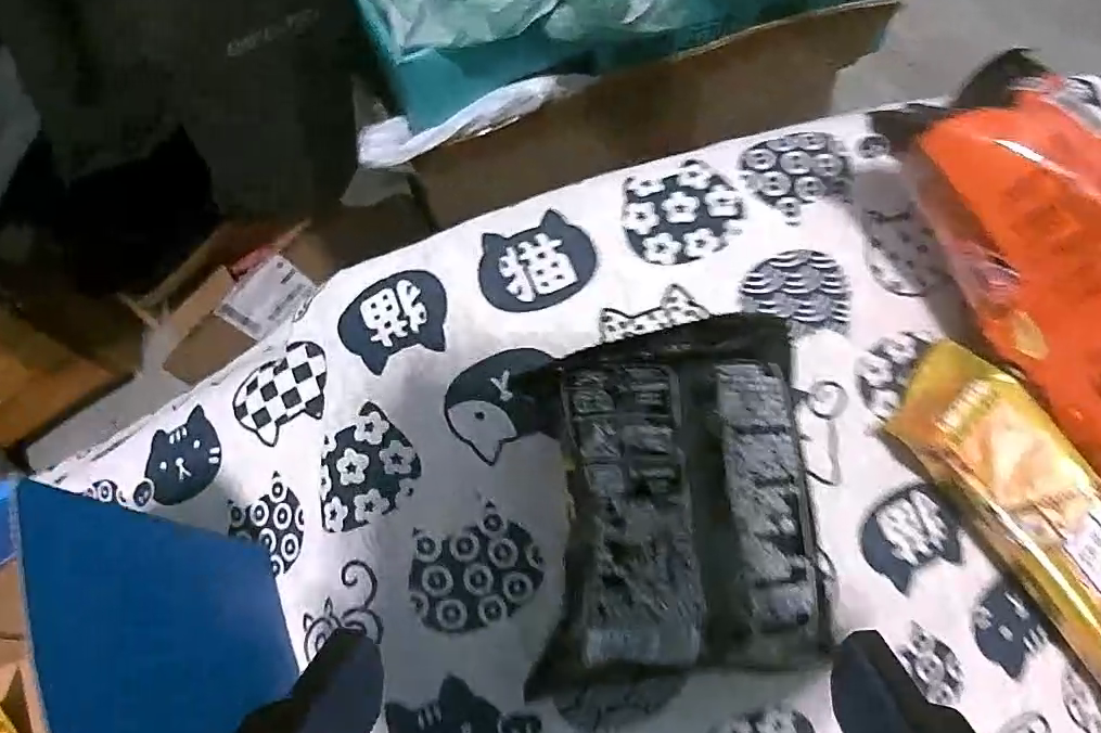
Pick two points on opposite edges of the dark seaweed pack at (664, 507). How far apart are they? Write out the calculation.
Physical size ~ 9.2 cm
Edges: (649, 333), (680, 672)
Size in the image = sqrt((680 - 649)**2 + (672 - 333)**2) = 340 px
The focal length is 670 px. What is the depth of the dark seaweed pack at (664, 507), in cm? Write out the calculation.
Distance = focal length * physical size / size in the image = 670 * 9.2 / 340 = 18.1 cm
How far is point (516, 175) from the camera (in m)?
0.361
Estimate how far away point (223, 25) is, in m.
0.203
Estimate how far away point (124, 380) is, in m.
0.645
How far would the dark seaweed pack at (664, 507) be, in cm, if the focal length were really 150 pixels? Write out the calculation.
Distance = focal length * physical size / size in the image = 150 * 9.2 / 340 = 4.1 cm
